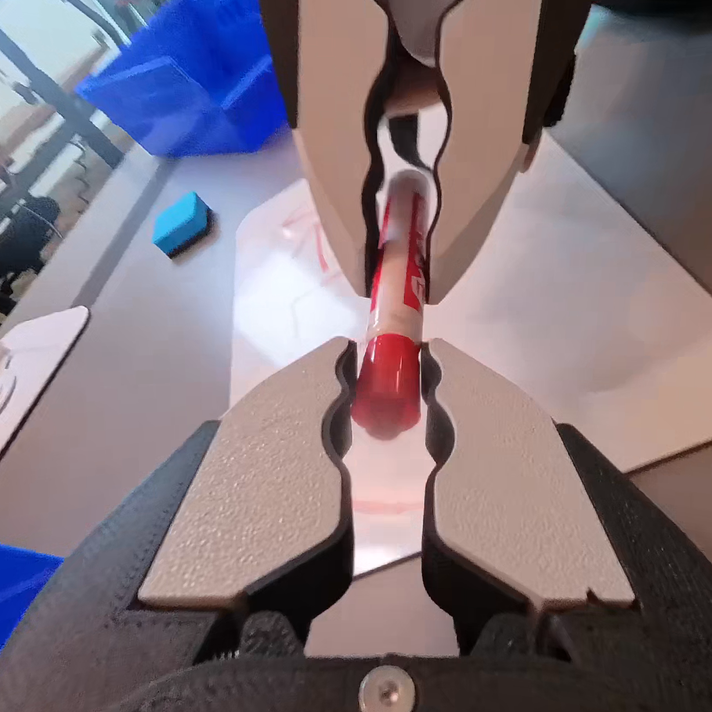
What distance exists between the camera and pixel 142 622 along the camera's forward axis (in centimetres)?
6.1

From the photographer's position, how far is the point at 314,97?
0.145 m

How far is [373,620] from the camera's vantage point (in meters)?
0.167

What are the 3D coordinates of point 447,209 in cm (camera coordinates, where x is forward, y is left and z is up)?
(14.2, -2.9, 4.4)

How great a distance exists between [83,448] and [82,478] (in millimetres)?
27

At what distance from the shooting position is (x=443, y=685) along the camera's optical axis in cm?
4.8

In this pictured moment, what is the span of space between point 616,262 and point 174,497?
0.653ft

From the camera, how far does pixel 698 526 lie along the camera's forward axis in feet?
0.432

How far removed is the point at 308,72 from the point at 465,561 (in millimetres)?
140

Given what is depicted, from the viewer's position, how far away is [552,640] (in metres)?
0.058

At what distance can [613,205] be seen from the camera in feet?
0.715

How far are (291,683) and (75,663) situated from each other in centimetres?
2.7

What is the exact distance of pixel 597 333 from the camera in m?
0.184

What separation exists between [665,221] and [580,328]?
0.064 m

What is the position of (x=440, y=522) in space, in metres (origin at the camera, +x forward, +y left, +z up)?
(0.072, -0.014, -0.027)

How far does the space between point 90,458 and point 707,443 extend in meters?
0.348

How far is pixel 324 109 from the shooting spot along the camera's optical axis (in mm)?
145

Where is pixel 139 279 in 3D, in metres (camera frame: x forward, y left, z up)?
(0.463, 0.200, 0.069)
